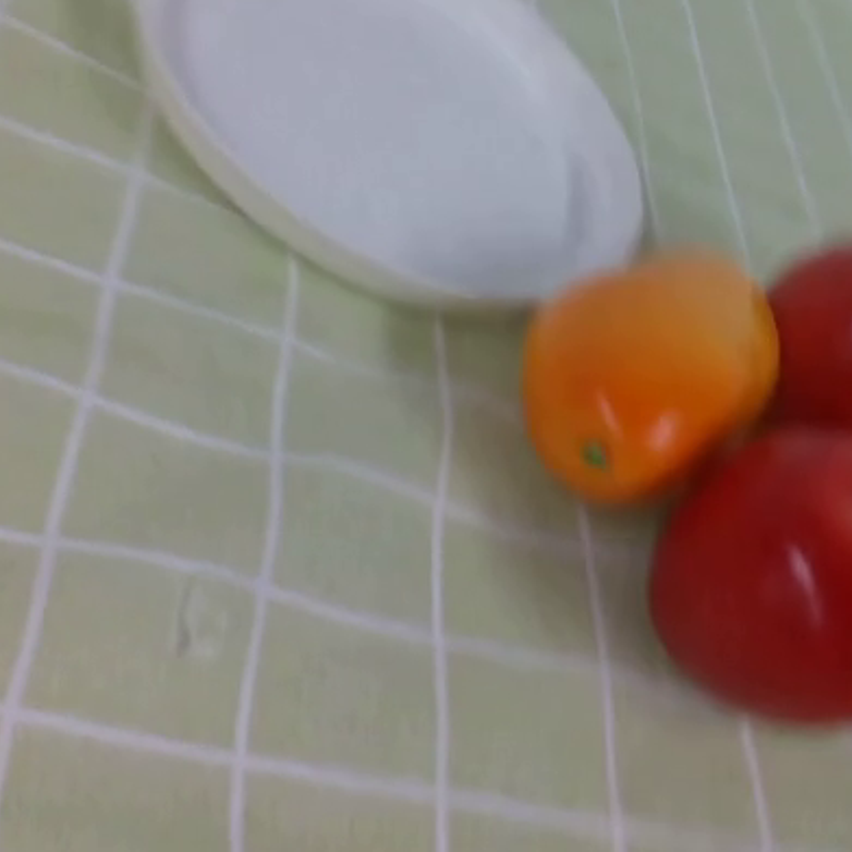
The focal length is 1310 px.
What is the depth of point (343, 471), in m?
0.327
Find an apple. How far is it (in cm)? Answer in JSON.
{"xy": [770, 558], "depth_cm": 31.4}
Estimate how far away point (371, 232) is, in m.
0.386
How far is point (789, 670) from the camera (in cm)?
31.2
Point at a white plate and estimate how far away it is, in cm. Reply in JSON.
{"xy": [378, 101], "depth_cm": 42.9}
